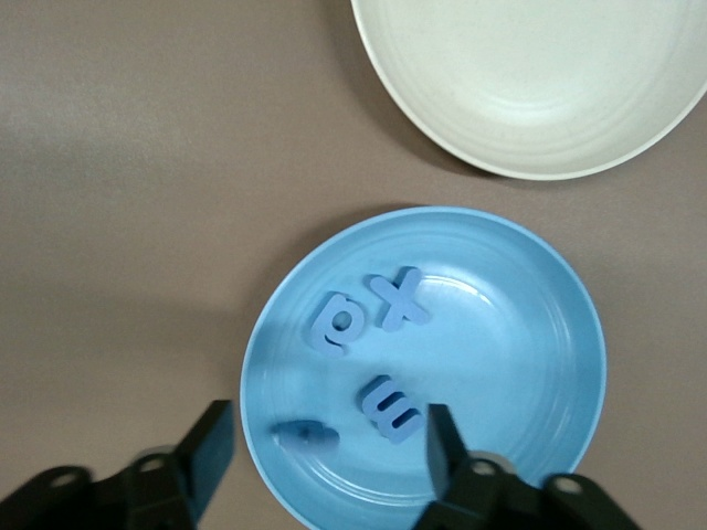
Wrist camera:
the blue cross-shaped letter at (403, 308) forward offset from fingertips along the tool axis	0.07 metres
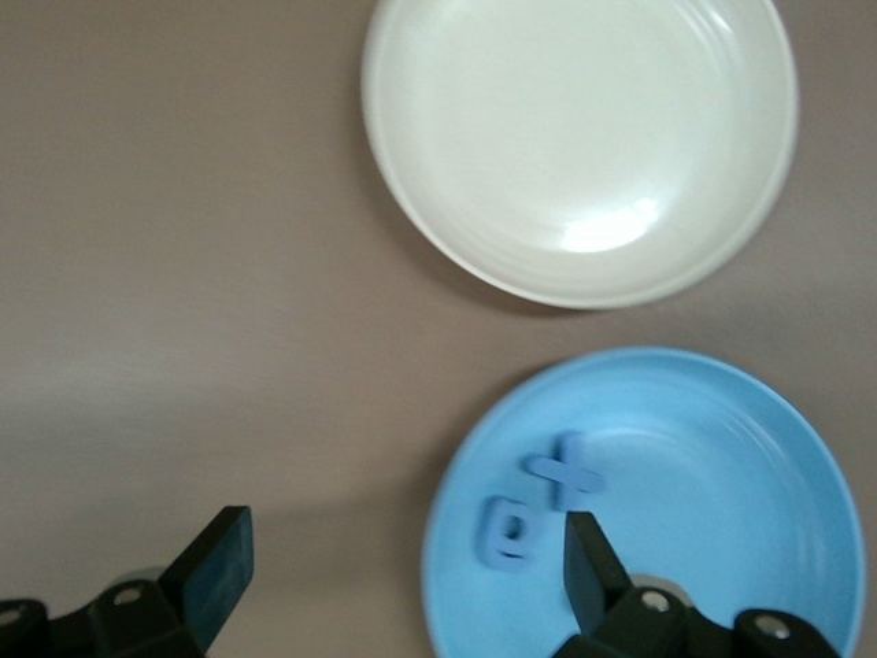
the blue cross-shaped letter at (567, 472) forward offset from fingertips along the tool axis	0.08 metres
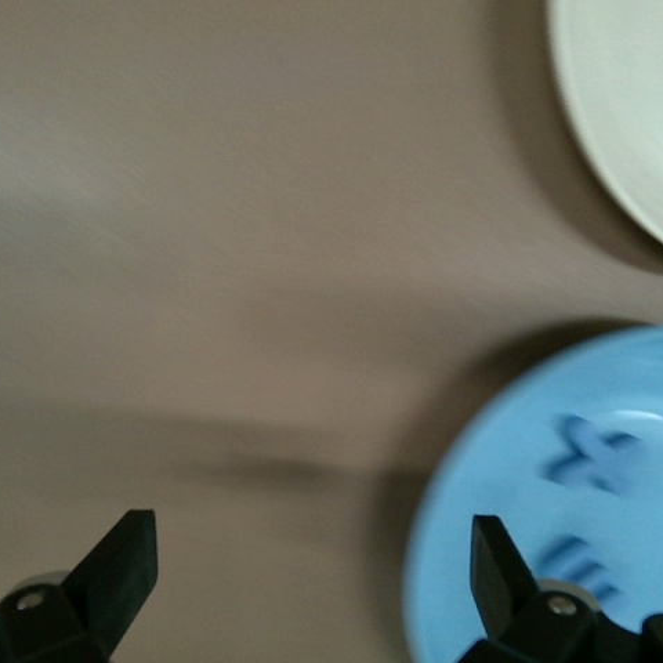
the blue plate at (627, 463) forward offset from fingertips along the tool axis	0.06 metres
